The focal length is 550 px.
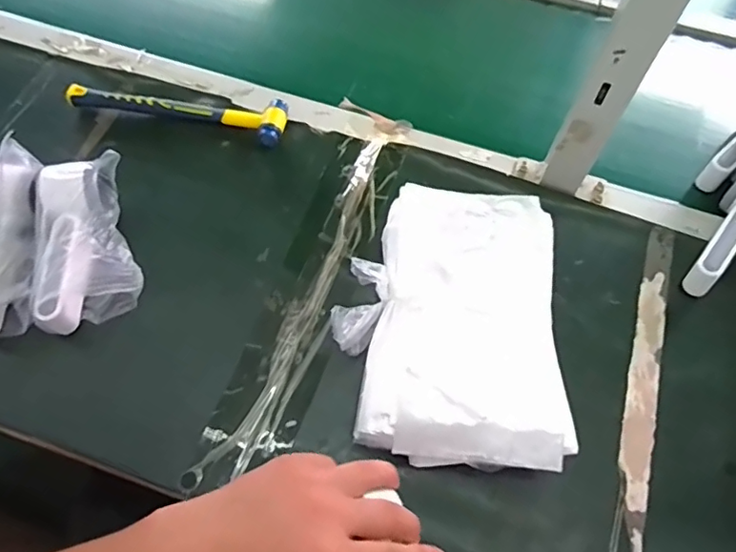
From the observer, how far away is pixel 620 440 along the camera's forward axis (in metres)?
0.482

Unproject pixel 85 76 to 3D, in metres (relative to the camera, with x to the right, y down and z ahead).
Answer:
(-0.334, -0.235, 0.654)

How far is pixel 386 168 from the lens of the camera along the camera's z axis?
594mm

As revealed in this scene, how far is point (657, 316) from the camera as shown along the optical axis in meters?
0.533

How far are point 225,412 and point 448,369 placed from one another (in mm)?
198

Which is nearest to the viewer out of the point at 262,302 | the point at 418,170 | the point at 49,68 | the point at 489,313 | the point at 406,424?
the point at 406,424

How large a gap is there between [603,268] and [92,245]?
490mm

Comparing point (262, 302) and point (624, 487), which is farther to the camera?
point (262, 302)

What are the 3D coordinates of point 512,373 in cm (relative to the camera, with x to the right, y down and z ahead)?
(12.1, 8.1, 46.1)

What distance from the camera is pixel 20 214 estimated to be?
0.517 metres

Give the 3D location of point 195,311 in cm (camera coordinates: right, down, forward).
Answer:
(-16.3, 3.3, 52.5)

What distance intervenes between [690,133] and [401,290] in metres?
0.444

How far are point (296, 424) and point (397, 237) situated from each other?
0.187 m

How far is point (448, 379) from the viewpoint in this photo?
0.457 metres

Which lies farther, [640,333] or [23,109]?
[23,109]

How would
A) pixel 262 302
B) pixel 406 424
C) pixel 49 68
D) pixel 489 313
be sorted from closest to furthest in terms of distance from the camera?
pixel 406 424
pixel 489 313
pixel 262 302
pixel 49 68

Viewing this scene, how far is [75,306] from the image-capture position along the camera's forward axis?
1.643 feet

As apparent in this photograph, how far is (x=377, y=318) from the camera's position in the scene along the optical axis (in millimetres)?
485

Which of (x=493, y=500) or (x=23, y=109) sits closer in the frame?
(x=493, y=500)

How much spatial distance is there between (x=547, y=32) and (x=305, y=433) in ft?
1.980

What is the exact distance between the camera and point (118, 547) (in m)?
0.319

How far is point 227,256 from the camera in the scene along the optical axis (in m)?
0.556

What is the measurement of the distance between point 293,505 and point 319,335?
217 mm
